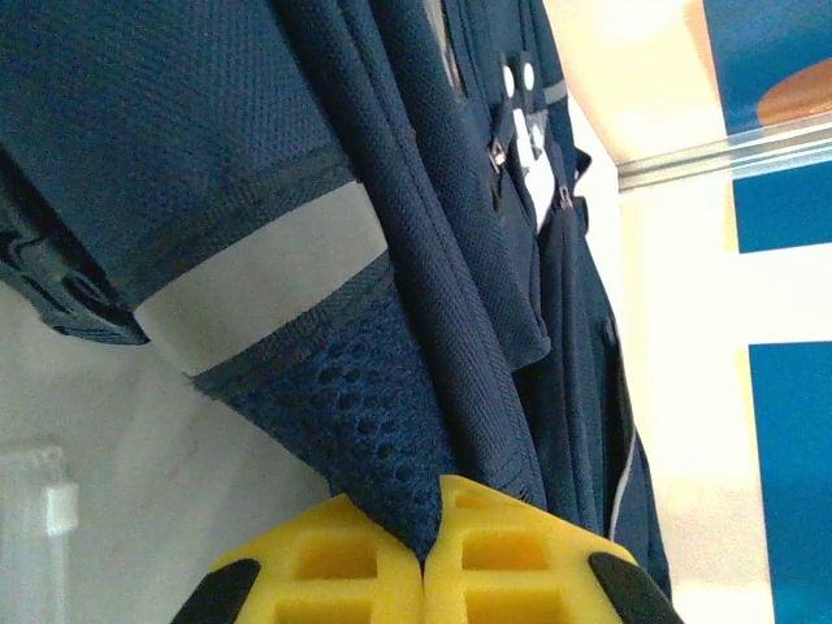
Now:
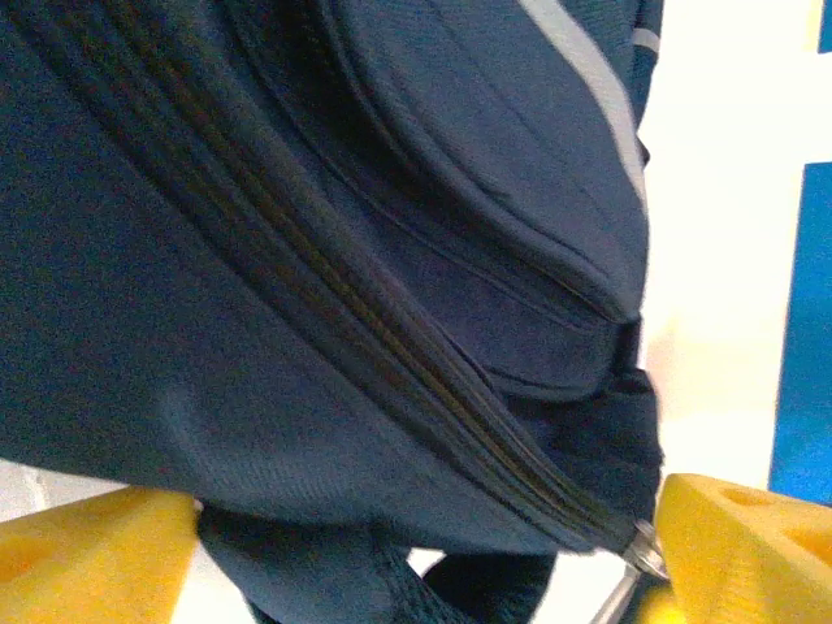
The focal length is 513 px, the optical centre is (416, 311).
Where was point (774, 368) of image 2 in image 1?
[758, 543]
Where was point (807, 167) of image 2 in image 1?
[751, 347]
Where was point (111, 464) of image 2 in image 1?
moved
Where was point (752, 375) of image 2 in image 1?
[738, 550]
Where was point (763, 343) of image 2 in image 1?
[743, 516]
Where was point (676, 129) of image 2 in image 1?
[631, 312]
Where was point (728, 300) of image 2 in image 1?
[702, 472]
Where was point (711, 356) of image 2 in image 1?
[695, 530]
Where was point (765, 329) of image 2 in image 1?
[741, 501]
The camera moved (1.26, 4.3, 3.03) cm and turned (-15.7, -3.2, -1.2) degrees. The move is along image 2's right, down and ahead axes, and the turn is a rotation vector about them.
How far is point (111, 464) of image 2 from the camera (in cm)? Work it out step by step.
Same point in image 1: it moved, so can't triangulate
Depth by eye: about 7.6 cm
